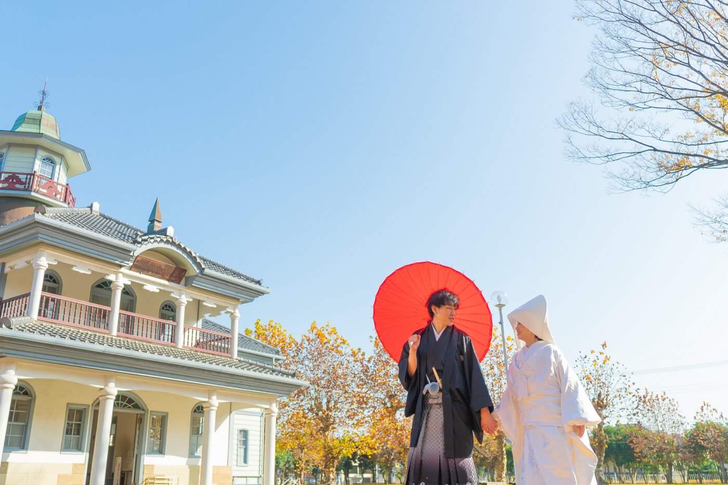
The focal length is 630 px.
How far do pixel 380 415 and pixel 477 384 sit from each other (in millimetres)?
26248

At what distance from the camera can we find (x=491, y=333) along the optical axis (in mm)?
5984

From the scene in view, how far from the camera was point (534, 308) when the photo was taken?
557 centimetres

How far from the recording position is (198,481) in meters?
18.4

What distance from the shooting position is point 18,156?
1991 cm

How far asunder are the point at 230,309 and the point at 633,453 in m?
36.0

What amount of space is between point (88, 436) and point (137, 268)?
446 centimetres

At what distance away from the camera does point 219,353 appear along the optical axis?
771 inches

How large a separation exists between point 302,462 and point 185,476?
13.7 metres

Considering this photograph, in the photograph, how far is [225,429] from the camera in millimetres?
20141

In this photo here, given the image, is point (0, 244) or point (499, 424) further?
point (0, 244)

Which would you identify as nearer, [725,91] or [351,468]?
[725,91]

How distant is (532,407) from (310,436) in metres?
27.0

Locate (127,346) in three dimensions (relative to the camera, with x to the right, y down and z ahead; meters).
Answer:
(-5.97, 2.59, 15.71)

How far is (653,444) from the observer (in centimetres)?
4213

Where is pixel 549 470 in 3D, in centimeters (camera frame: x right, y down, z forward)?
(139, 171, 508)

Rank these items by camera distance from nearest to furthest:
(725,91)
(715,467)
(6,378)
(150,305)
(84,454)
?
(725,91) → (6,378) → (84,454) → (150,305) → (715,467)

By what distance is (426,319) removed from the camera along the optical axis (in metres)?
5.84

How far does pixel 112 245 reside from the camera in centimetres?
1615

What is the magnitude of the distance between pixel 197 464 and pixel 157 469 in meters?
1.32

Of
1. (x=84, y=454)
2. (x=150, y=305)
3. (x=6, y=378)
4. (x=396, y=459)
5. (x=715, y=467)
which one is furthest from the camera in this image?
(x=715, y=467)

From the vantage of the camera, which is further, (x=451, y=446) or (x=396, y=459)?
(x=396, y=459)

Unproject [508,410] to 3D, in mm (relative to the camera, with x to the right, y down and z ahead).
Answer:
(1186, 1390, 5546)
